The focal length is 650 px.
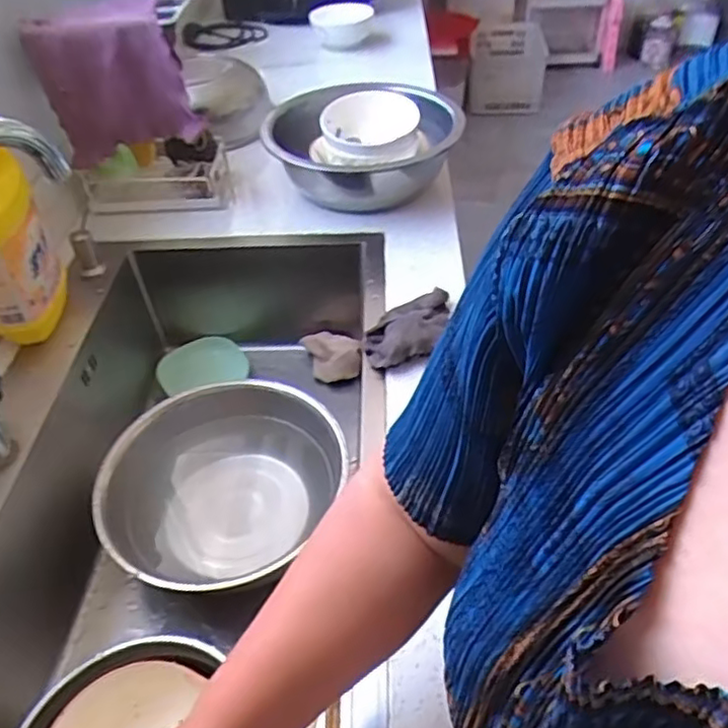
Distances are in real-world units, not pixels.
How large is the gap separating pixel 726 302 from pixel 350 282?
2.985 ft

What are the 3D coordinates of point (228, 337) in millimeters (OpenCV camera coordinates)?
(-228, -45, 1090)

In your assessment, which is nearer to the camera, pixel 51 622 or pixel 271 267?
pixel 51 622

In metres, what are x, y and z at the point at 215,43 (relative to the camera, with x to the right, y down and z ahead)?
(-0.431, -0.932, 1.877)

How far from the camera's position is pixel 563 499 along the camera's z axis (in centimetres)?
23.9

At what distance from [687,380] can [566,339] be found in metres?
0.048

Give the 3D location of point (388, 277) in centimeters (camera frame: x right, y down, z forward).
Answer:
(3.7, -12.8, 95.1)

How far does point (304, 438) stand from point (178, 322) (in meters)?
0.357

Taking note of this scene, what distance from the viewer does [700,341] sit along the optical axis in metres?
0.198

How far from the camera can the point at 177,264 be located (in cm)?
97.3

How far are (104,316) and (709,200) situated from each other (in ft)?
2.872

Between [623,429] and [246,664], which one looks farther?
[246,664]

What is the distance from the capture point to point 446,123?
3.577 ft

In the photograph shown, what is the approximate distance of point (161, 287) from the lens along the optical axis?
3.287 ft

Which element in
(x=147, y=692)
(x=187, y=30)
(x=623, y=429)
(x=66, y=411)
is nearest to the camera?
(x=623, y=429)

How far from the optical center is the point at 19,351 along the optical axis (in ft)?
2.668

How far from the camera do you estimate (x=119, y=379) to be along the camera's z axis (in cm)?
99.7

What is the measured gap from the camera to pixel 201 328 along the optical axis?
1.081 metres

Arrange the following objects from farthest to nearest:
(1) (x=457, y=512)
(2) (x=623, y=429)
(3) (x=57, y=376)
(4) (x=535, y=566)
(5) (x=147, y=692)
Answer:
1. (3) (x=57, y=376)
2. (5) (x=147, y=692)
3. (1) (x=457, y=512)
4. (4) (x=535, y=566)
5. (2) (x=623, y=429)

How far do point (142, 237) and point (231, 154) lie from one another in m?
0.326

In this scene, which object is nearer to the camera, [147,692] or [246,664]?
[246,664]

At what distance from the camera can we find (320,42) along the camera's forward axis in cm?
176.8

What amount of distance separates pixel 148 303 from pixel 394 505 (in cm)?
72.4
